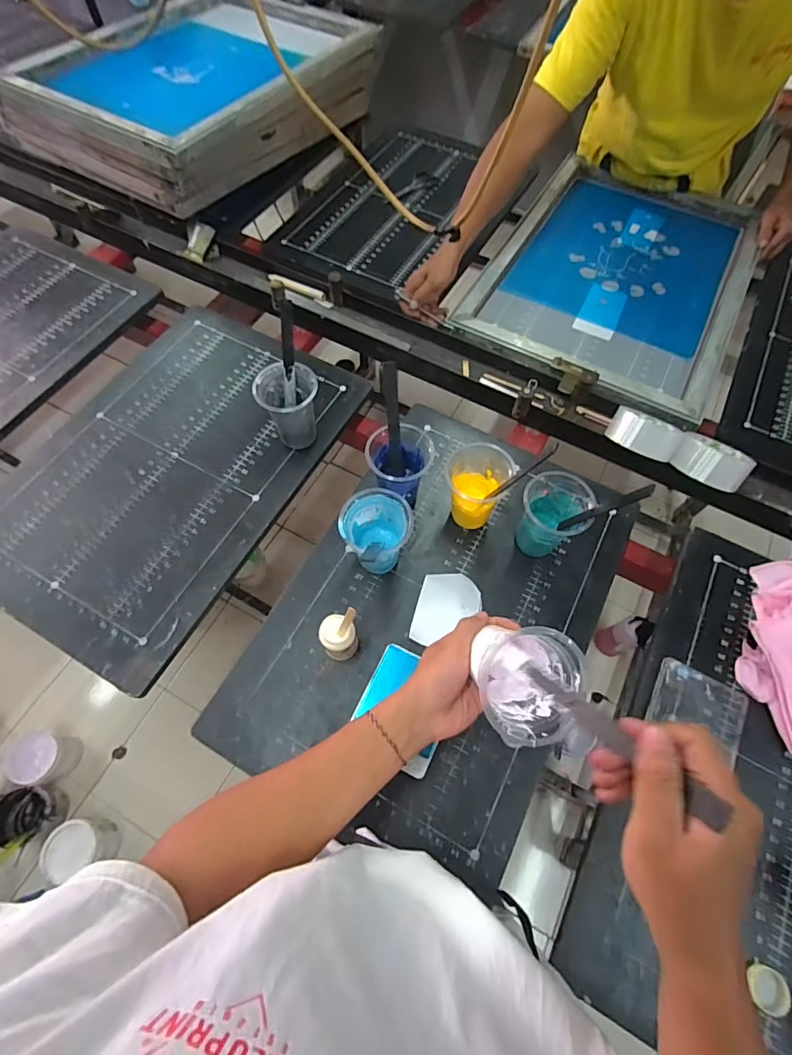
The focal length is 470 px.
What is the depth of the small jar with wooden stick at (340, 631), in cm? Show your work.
Edges: (347, 608), (347, 660)
Physical size ≈ 6.2 cm
Size in pixels = 660 - 608 = 52 px
Depth = focal length · physical size / size in pixels = 470 · 6.2 / 52 = 56.0 cm
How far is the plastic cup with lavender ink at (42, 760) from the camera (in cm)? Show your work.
Edges: (2, 762), (82, 755)
Physical size ≈ 20.2 cm
Size in pixels = √((82 - 2)² + (762 - 755)²) = 80 px
Depth = focal length · physical size / size in pixels = 470 · 20.2 / 80 = 118.7 cm
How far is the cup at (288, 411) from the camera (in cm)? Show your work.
Edges: (296, 362), (296, 450)
Physical size ≈ 13.5 cm
Size in pixels = 450 - 362 = 88 px
Depth = focal length · physical size / size in pixels = 470 · 13.5 / 88 = 72.1 cm
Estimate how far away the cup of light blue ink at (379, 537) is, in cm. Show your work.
Edges: (374, 487), (375, 575)
Physical size ≈ 11.7 cm
Size in pixels = √((375 - 374)² + (575 - 487)²) = 88 px
Depth = focal length · physical size / size in pixels = 470 · 11.7 / 88 = 62.5 cm
